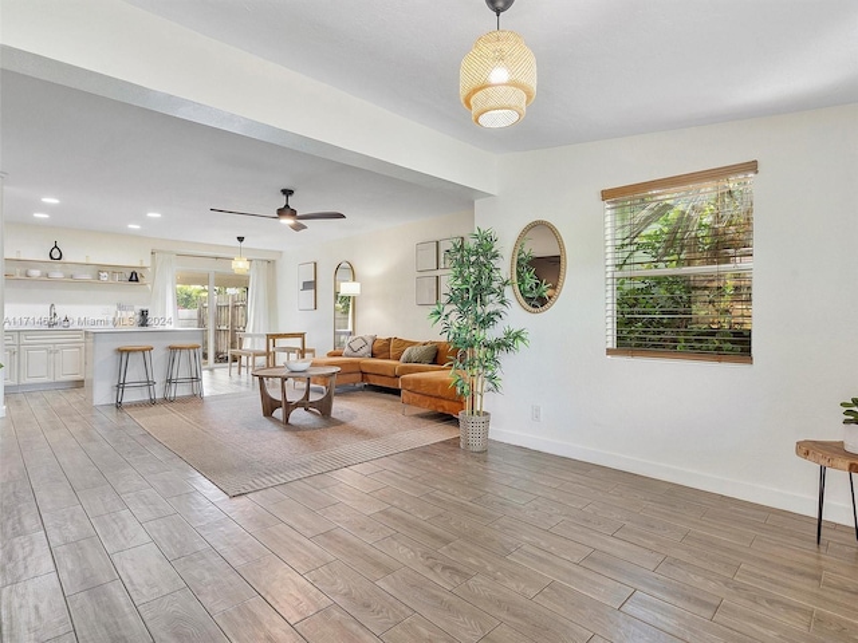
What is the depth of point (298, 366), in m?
4.82
